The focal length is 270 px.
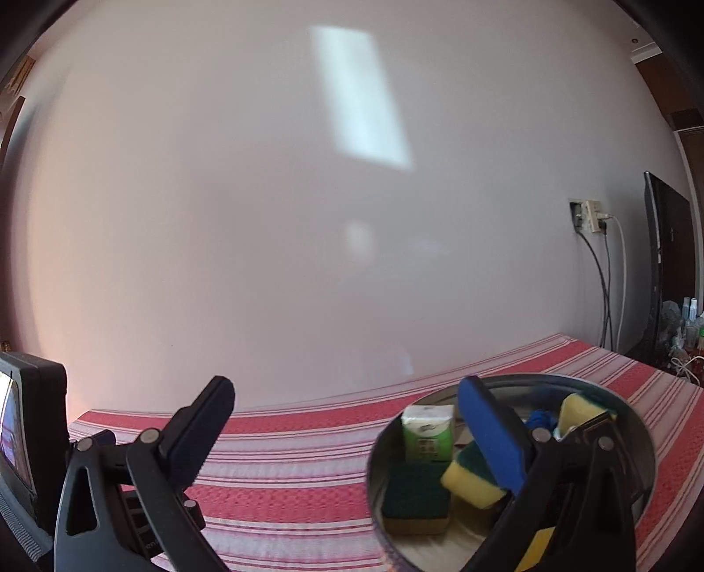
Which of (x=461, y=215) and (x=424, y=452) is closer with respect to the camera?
(x=424, y=452)

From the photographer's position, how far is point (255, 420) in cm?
41.7

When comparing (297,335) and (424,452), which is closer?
(424,452)

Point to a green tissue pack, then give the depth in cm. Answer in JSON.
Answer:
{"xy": [428, 433], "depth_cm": 23.7}

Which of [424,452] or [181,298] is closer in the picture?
[424,452]

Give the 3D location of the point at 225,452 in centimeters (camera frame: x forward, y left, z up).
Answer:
(32.5, 17.3, -22.0)

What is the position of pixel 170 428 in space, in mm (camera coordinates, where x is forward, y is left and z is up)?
(64, 53, -39)

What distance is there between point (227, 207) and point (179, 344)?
10.34 inches

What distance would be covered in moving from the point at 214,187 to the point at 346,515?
0.495 m

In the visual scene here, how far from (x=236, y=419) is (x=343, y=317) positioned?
26.5 centimetres

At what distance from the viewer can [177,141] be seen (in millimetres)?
366

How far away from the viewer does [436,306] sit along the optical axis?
45.2 centimetres

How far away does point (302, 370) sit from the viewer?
17.90 inches

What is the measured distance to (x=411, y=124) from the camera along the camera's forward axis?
0.394 metres

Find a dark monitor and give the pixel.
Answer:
[667,264]

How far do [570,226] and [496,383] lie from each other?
46.6 centimetres

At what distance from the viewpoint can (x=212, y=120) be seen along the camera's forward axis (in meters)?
0.365

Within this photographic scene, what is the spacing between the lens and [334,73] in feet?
1.196

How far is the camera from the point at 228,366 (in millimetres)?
446

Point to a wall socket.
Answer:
(588, 217)
